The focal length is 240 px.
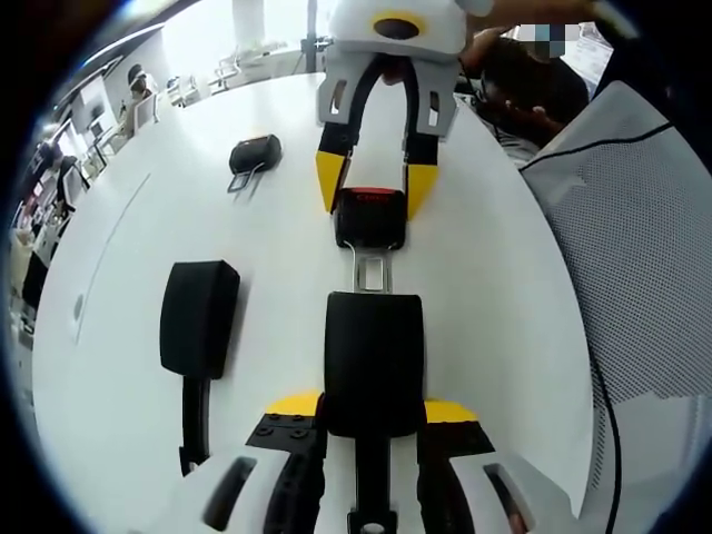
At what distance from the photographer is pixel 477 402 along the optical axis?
4.67 inches

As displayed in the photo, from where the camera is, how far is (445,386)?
12.3 centimetres

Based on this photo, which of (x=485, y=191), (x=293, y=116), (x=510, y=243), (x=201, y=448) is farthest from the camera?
(x=293, y=116)

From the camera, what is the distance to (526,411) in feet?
0.374

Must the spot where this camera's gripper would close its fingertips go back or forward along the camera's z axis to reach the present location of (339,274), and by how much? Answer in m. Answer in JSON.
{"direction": "forward", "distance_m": 0.037}

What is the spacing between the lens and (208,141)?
24.4 centimetres

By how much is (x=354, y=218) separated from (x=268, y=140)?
0.140 meters

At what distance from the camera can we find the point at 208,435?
9.9 centimetres

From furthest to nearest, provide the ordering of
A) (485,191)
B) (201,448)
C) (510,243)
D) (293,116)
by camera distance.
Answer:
(293,116) > (485,191) > (510,243) > (201,448)

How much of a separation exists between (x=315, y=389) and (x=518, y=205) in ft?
0.805

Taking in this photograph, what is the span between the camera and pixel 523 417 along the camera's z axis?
11.2 centimetres

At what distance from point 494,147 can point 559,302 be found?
0.750 feet

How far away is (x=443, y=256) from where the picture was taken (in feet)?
0.533

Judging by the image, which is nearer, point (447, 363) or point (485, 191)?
point (447, 363)

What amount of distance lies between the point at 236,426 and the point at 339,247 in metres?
0.137

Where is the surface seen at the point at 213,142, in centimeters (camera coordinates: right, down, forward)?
(-22.7, -20.7, 24.1)

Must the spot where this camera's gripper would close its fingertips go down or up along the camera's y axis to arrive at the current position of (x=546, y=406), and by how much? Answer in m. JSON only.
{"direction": "down", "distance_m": 0.027}

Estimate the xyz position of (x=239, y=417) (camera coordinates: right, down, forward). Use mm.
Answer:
(-76, 78, 108)

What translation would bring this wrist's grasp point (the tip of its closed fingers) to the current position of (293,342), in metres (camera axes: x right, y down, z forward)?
(-0.048, -0.025, 0.016)

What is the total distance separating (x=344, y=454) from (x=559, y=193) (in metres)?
0.314

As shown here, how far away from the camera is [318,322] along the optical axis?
13.8 centimetres

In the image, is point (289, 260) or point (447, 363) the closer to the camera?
point (447, 363)

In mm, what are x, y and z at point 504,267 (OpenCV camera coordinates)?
(106, -14, 162)

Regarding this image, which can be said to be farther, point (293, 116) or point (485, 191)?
point (293, 116)

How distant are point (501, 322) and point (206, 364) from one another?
7.36 inches

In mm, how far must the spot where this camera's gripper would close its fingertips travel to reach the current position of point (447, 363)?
47

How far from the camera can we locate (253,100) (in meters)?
0.321
